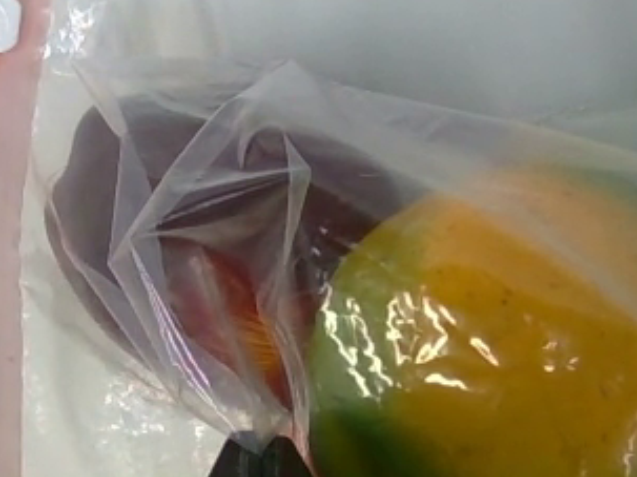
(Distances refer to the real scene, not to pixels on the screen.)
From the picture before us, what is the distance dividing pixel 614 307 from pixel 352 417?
0.043m

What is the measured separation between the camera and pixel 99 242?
0.566 feet

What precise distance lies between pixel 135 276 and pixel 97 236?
17 millimetres

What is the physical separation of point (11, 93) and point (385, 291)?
12.6cm

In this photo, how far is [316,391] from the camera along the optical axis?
0.137 m

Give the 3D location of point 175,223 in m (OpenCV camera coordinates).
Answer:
(-0.029, -0.003, 0.165)

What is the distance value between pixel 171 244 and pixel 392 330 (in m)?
0.055

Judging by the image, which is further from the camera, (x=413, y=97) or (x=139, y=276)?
(x=413, y=97)

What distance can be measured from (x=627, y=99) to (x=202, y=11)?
4.99 inches

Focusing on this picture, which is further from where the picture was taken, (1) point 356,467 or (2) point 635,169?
(2) point 635,169

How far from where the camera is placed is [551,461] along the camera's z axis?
0.121 m

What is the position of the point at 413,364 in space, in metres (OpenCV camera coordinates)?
(0.015, 0.020, 0.127)

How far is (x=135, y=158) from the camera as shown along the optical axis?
17.7 centimetres

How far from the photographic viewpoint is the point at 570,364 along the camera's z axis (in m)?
0.122

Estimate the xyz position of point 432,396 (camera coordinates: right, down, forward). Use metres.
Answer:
(0.017, 0.024, 0.125)

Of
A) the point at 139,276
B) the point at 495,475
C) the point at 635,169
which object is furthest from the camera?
the point at 635,169

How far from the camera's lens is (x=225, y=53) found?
0.257 metres

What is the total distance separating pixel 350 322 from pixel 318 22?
133 mm

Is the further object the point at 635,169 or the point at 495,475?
the point at 635,169

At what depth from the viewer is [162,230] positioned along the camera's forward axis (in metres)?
0.165

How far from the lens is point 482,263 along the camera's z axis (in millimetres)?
128

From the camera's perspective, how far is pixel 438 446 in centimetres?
12.5

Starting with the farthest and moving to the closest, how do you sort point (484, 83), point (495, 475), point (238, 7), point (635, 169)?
point (238, 7) → point (484, 83) → point (635, 169) → point (495, 475)
